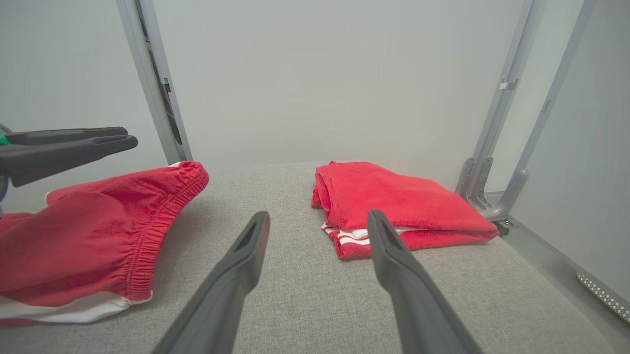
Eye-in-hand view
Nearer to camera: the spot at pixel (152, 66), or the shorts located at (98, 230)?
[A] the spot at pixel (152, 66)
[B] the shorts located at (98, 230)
[B]
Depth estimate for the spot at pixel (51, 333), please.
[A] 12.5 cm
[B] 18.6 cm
[B]
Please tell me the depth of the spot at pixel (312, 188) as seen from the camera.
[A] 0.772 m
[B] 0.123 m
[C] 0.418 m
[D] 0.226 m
[C]
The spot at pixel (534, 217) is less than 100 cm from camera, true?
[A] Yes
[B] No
[A]
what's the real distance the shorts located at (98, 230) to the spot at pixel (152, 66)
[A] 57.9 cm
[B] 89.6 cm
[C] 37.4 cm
[A]
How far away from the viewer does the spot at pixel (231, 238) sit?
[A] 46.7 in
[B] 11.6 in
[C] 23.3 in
[B]
